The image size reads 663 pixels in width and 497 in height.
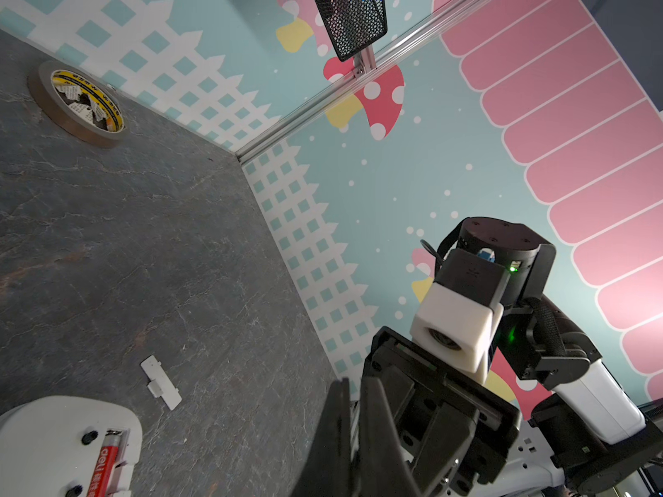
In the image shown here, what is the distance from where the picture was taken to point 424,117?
2.380ft

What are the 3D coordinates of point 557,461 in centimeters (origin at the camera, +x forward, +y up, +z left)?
(31.4, -23.5, -26.8)

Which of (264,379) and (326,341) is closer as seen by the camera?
(264,379)

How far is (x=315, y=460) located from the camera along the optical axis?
65 mm

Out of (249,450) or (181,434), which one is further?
(249,450)

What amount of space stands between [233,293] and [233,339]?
0.080 metres

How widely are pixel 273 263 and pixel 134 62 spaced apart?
1.414 ft

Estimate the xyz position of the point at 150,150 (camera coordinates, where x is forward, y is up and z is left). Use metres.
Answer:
(0.479, 0.152, 0.297)

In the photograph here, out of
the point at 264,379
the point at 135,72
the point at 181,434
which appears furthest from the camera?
the point at 135,72

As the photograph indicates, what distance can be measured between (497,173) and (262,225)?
613mm

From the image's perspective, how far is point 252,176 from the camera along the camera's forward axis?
86.4 centimetres

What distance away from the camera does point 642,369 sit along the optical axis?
0.598 metres

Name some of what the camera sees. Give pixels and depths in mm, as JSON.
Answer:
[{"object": "brown tape roll", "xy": [77, 104], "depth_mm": 362}, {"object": "small white cover", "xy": [160, 382], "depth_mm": 313}]

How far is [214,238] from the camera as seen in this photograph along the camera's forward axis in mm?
521

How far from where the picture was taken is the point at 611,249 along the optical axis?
1.980ft

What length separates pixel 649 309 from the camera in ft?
1.928

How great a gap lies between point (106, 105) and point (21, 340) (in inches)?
12.94

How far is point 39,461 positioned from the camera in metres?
0.191
